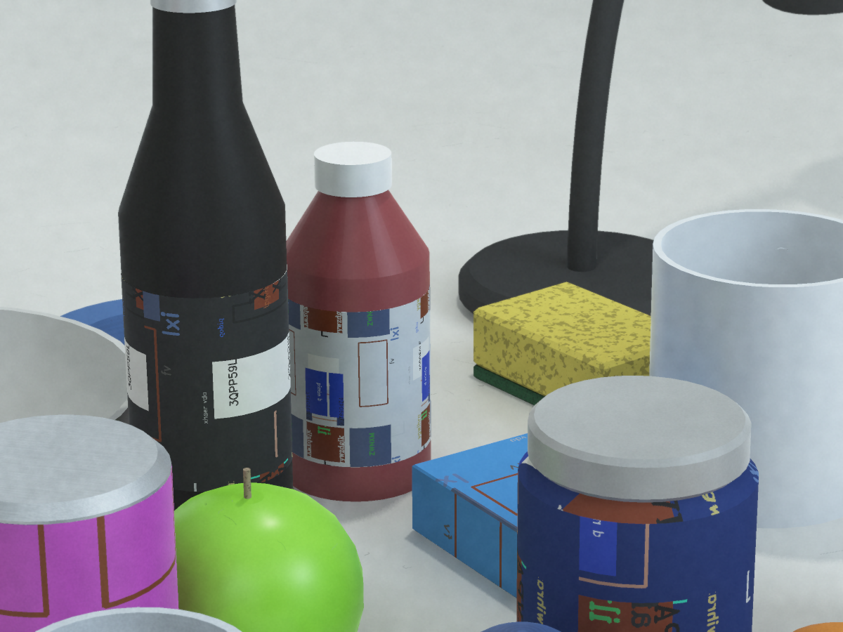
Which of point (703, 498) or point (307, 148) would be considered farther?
point (307, 148)

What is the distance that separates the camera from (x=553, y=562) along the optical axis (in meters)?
0.819

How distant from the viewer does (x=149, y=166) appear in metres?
0.889

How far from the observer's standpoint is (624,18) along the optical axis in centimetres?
170.7

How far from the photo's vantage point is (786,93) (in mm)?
1537

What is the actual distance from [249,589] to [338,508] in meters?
0.182

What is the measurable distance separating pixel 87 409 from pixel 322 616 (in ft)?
0.736

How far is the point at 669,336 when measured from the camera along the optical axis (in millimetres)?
975

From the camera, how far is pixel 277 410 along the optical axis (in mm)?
923

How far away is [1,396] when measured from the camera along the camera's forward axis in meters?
1.044

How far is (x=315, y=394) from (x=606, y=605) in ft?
0.703

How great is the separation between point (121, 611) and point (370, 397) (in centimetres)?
31.2

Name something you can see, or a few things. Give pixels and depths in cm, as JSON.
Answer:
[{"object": "jar", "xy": [637, 509], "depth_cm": 80.2}, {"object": "bottle", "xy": [357, 332], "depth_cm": 97.7}]

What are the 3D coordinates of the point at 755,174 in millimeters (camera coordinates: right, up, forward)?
(183, 78, 1389)

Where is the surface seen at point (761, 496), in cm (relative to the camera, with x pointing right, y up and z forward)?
(13.1, -6.9, 97.3)

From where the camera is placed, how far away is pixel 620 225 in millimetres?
1311

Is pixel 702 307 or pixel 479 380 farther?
pixel 479 380

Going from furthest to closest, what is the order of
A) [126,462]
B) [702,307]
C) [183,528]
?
[702,307] → [183,528] → [126,462]
